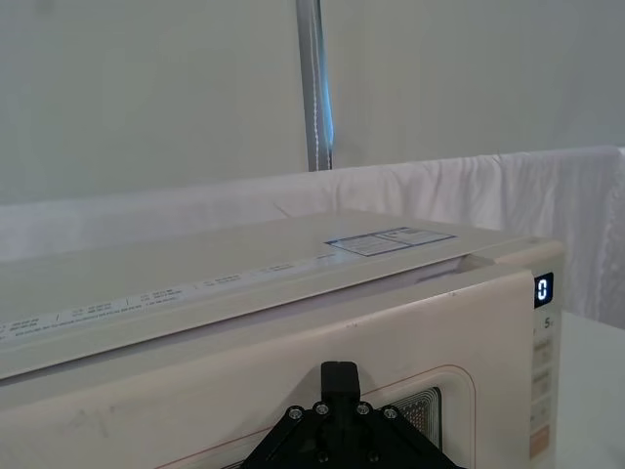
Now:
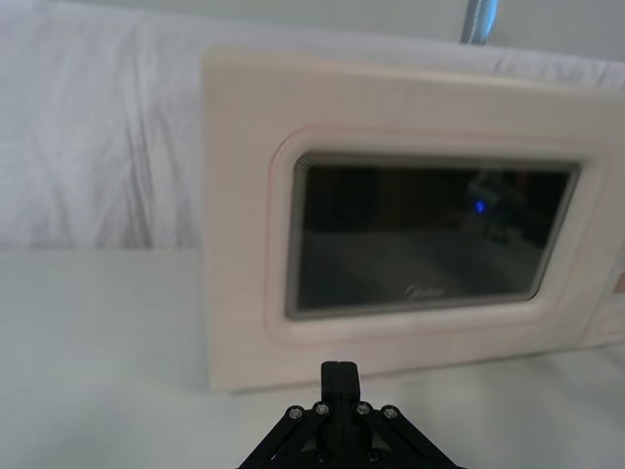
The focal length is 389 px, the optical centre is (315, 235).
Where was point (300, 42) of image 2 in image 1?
[104, 214]
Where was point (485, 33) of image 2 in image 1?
[329, 144]
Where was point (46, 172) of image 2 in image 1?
out of view
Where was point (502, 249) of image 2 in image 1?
out of view
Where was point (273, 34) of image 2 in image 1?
[68, 212]
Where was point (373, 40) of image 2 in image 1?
[195, 193]
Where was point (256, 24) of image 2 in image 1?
[43, 205]
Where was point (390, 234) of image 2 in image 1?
out of view
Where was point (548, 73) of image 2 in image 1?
[390, 184]
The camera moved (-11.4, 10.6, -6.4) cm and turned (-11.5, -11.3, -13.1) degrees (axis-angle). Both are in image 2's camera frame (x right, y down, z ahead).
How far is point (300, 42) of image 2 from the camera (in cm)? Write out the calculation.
In image 1: (104, 214)
Lens distortion: small
With the camera's turn undone = (104, 214) rotated by (11.5, 11.3, 13.1) degrees = (206, 101)
Parallax in x = 206 - 300 = -94 px
Pixels from centre = 206 - 315 = -109 px
Depth = (focal length · move right - pixels from centre · move ahead) / parallax = (389 · (-11.4) - (-109) · (-6.4)) / (-94) = (-4434.6 - 697.6) / (-94) = -5132.2 / (-94) = 54.6 cm
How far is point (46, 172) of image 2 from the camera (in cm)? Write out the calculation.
In image 1: out of view, so can't triangulate
Depth by eye ≈ 53.4 cm
